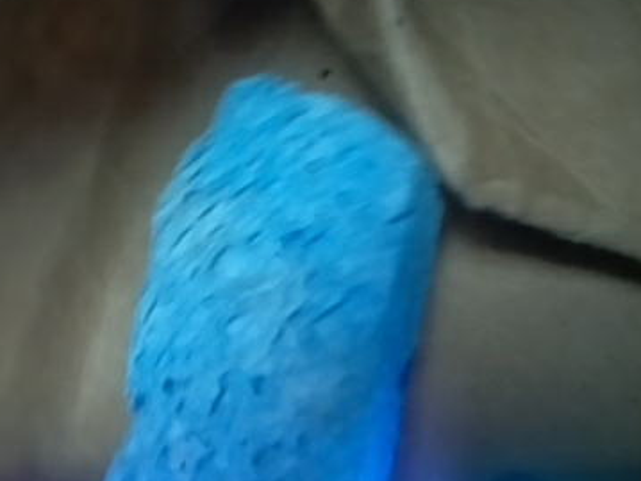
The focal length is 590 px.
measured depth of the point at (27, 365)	3.2 inches.
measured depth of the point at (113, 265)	3.5 inches.
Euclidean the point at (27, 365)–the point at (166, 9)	2.4 inches.
